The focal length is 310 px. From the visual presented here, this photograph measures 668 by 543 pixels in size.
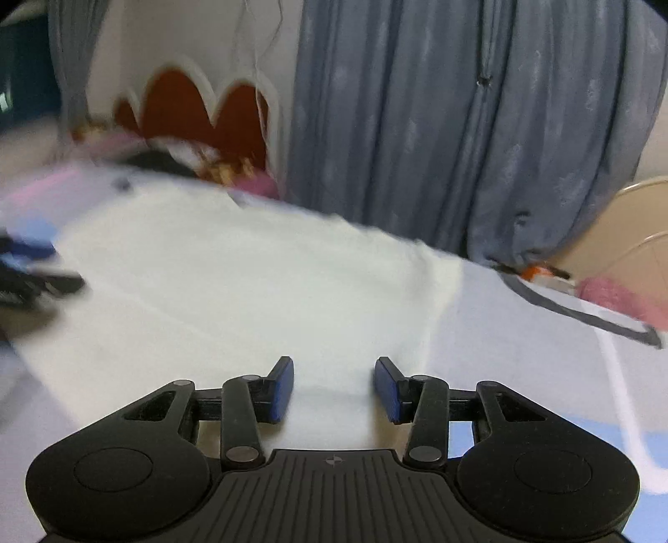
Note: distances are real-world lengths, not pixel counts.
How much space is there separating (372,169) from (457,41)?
1.926 ft

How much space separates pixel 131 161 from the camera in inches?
34.08

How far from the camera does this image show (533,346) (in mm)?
211

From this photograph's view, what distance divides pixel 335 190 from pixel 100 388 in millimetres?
1111

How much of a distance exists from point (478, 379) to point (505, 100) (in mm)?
987

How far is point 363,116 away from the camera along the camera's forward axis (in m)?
0.967

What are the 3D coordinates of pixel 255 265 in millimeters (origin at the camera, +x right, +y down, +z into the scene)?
(-61, -18, 231)

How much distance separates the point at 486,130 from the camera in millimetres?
856

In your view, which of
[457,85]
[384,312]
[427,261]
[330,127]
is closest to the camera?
[384,312]

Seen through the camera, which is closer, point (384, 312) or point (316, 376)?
point (316, 376)

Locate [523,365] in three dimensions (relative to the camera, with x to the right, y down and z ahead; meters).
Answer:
(0.141, 0.057, 0.195)

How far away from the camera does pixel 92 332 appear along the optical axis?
171mm

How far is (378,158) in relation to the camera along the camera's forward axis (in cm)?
103.3

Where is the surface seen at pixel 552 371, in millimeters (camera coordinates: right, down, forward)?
(168, 64, 190)

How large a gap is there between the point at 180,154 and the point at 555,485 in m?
1.311

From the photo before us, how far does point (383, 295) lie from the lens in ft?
0.709

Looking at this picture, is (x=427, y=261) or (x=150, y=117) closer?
(x=427, y=261)

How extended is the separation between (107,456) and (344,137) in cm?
114.2

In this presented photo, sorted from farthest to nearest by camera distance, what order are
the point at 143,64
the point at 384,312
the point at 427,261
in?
the point at 143,64 → the point at 427,261 → the point at 384,312

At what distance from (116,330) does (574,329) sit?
1.254 feet

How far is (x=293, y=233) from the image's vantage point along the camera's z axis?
1.000 feet

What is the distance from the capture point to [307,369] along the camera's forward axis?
15.8cm

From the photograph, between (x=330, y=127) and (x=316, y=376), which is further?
(x=330, y=127)
